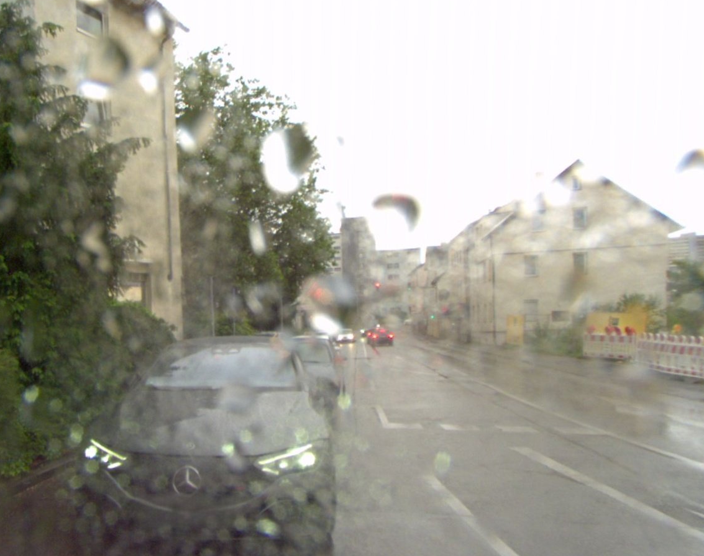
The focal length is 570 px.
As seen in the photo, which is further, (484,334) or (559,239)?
(484,334)

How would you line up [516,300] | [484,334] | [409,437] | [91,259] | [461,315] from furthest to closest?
[461,315] → [484,334] → [516,300] → [409,437] → [91,259]

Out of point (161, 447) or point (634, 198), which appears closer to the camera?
point (161, 447)

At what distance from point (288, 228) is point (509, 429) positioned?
23967 mm

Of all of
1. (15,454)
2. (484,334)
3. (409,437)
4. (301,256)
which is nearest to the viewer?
(15,454)

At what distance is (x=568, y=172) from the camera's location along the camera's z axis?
4189 centimetres

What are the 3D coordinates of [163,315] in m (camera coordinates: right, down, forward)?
(-5.96, 1.13, 16.90)

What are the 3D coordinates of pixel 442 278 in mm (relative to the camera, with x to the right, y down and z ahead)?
(8813, 353, 68928)

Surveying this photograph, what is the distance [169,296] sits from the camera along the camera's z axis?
56.7ft

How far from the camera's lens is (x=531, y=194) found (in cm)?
5148

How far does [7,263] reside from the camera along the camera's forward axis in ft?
18.9

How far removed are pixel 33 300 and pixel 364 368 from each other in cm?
1927

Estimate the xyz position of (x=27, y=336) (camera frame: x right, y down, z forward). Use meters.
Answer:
(-3.76, 0.65, 5.82)

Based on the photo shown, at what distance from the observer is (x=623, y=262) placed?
137 feet

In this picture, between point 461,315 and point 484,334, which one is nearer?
point 484,334

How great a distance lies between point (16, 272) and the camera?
622 cm

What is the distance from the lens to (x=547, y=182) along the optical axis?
46384 mm

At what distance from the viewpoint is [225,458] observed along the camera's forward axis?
11.9 feet

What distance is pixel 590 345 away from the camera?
26784 millimetres

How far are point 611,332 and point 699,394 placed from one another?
10268 mm

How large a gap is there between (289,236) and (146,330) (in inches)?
790

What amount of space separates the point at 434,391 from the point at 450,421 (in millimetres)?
4861

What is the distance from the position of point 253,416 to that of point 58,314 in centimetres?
368
